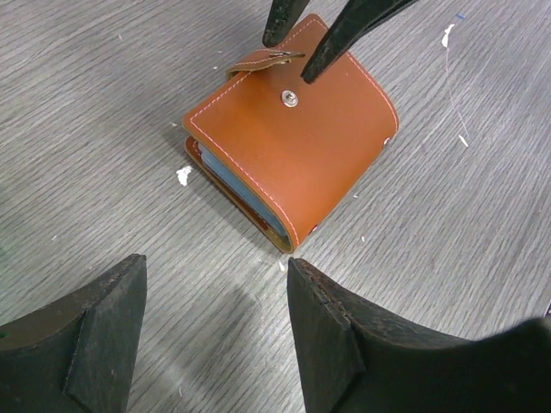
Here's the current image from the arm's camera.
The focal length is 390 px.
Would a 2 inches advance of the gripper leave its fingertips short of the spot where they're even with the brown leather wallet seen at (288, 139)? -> yes
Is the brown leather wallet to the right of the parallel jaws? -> yes
